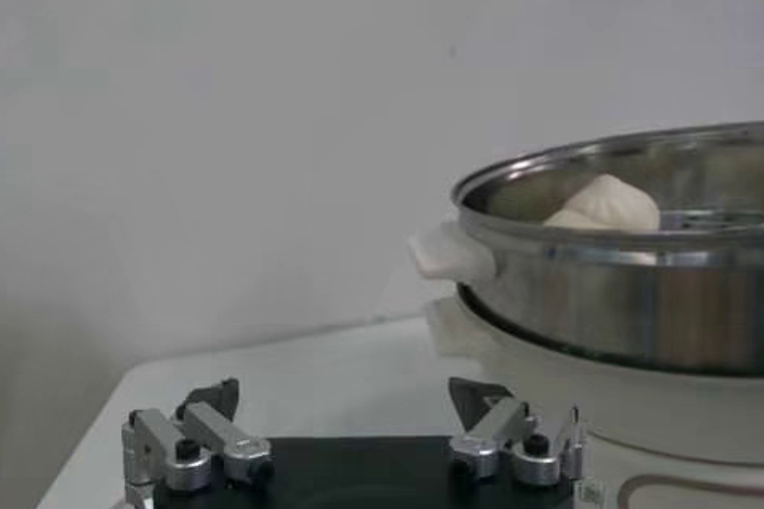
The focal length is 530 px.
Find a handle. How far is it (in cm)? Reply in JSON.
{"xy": [453, 256], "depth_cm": 33.4}
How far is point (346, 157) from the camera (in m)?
0.651
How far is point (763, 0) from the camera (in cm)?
59.8
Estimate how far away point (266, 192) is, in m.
0.664
